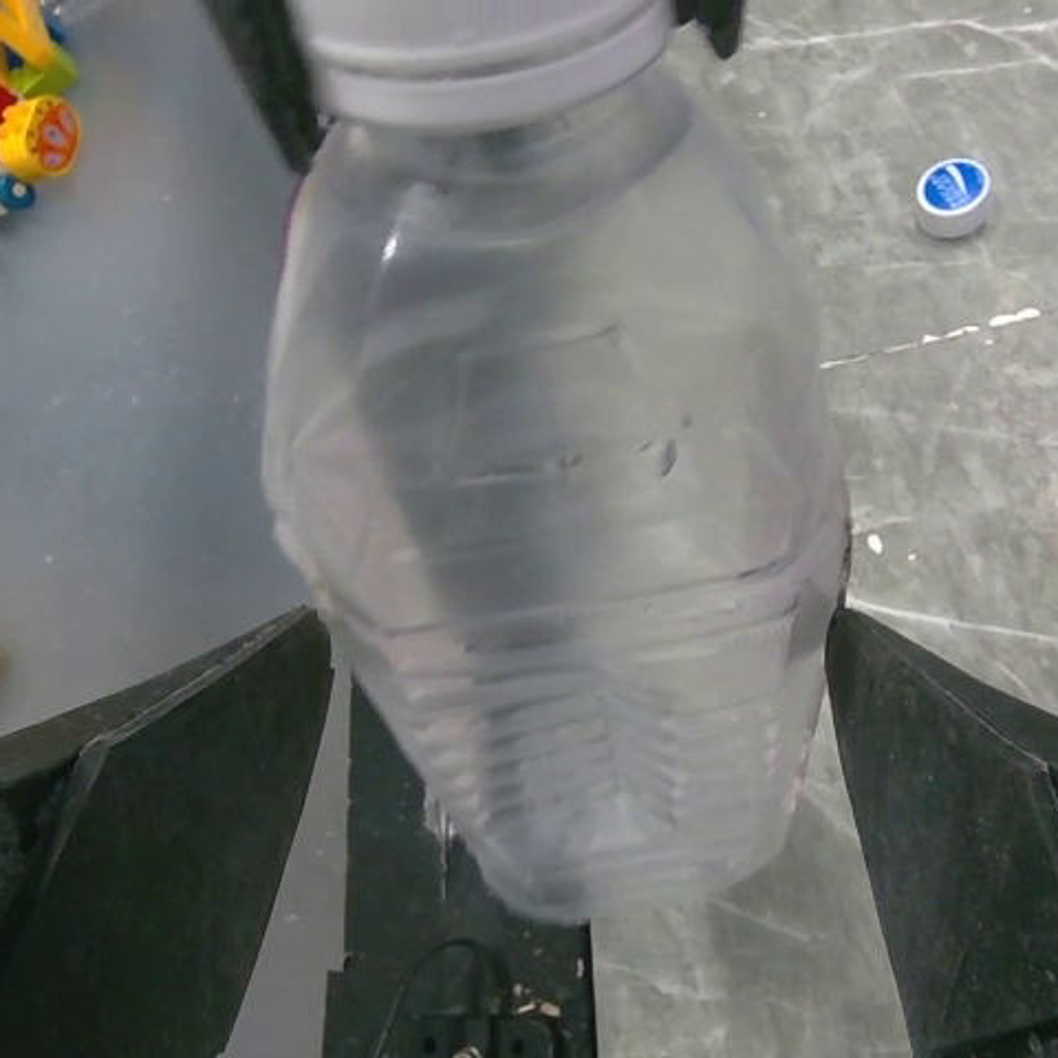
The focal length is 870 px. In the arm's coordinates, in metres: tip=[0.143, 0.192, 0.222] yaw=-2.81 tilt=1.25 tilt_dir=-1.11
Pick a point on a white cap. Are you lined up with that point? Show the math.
White cap: pixel (417, 65)
Spot straight below the gripper: (576, 632)
Gap right in the image ≈ 0.024 m, ignoring height (the point only appears left of the landing spot because of the viewpoint)
Gap up in the image ≈ 0.031 m
Image right, in the arm's axes = (cos(yaw), sin(yaw)) = (cos(-2.81), sin(-2.81)) = (-0.946, -0.326)
Image up, in the arm's axes = (-sin(yaw), cos(yaw)) = (0.326, -0.946)
Move = gap right · image right + gap up · image up = 0.024 · (-0.946, -0.326) + 0.031 · (0.326, -0.946) = (-0.013, -0.037) m
Goal = tip + move = (0.143, 0.192) + (-0.013, -0.037) = (0.130, 0.155) m
Length of the move = √((-0.013)² + (-0.037)²) = 0.039 m
Lined up (within 0.02 m)? 0.039 ≥ 0.02, so no
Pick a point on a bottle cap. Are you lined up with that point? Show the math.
Bottle cap: pixel (955, 203)
Spot straight below the gripper: (576, 632)
Gap right in the image ≈ 0.084 m
Gap up in the image ≈ 0.219 m
Image right, in the arm's axes = (cos(yaw), sin(yaw)) = (cos(-2.81), sin(-2.81)) = (-0.946, -0.326)
Image up, in the arm's axes = (-sin(yaw), cos(yaw)) = (0.326, -0.946)
Move = gap right · image right + gap up · image up = 0.084 · (-0.946, -0.326) + 0.219 · (0.326, -0.946) = (-0.008, -0.235) m
Goal = tip + move = (0.143, 0.192) + (-0.008, -0.235) = (0.135, -0.043) m
Length of the move = √((-0.008)² + (-0.235)²) = 0.235 m
Lined up (within 0.02 m)? 0.235 ≥ 0.02, so no
